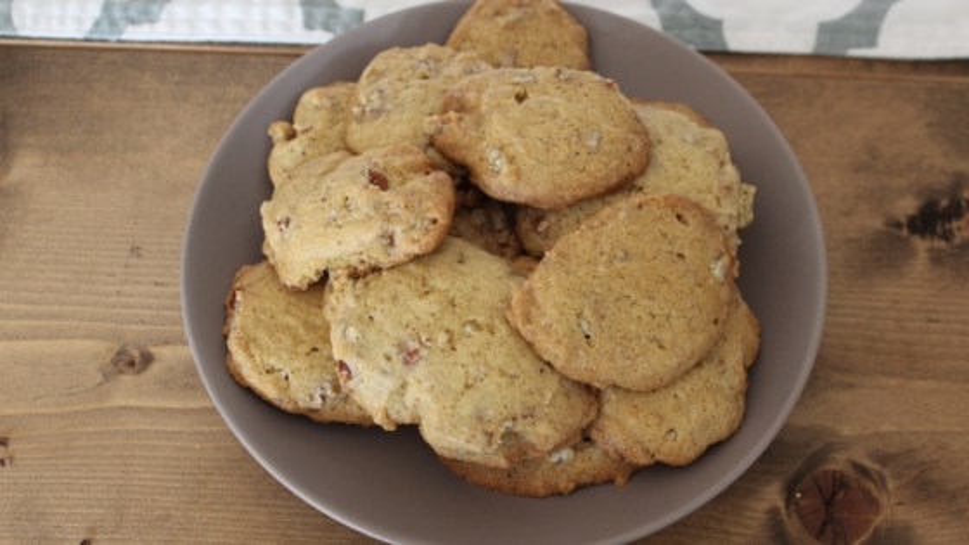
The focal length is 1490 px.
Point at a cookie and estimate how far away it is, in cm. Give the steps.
Pixel: (450, 359)
Opposite edges: (336, 279), (571, 442)
Size in pixels = √((571 − 336)² + (442 − 279)²) = 286 px
True size ≈ 9.0 cm
Depth = focal length × true size ÷ size in pixels = 1490 × 9.0 ÷ 286 = 46.9 cm
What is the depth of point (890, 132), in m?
0.585
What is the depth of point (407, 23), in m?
0.546
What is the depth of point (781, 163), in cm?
52.2
